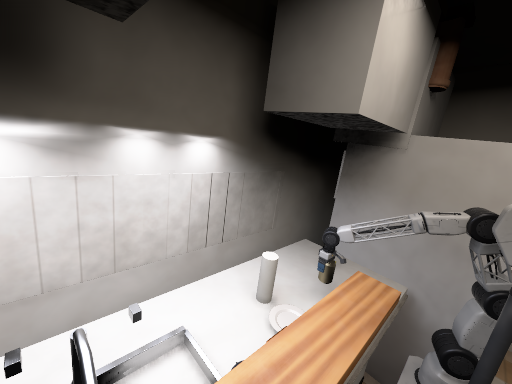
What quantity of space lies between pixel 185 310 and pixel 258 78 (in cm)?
154.2

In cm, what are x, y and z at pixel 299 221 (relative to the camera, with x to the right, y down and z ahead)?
(48.9, 33.2, 256.4)

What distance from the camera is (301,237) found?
2.69 metres

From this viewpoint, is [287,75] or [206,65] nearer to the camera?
[287,75]

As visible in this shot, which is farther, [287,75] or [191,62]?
[191,62]

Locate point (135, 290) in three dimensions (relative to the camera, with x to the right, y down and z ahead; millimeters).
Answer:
(-748, 612, 1416)

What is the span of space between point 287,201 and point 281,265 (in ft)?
2.58

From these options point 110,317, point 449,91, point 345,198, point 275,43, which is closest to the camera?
point 110,317

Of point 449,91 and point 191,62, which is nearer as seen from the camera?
point 191,62

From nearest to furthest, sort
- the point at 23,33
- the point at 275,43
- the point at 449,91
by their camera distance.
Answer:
the point at 23,33
the point at 275,43
the point at 449,91

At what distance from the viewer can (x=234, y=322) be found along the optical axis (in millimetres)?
1108

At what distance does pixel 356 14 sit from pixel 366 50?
6.33 inches

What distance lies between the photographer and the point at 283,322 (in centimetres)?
114.2

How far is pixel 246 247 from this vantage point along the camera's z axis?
204.5cm

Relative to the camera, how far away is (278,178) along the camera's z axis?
2095 millimetres

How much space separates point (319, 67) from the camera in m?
1.06

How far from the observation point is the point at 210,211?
65.06 inches

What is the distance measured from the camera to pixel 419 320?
1624 mm

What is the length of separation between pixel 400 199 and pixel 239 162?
120.6 centimetres

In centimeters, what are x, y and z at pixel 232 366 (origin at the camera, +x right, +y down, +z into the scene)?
(-9.3, 68.8, 89.9)

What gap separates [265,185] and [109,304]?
1352mm

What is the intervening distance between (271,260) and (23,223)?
1120 mm

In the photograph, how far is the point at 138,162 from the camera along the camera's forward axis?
48.57 inches
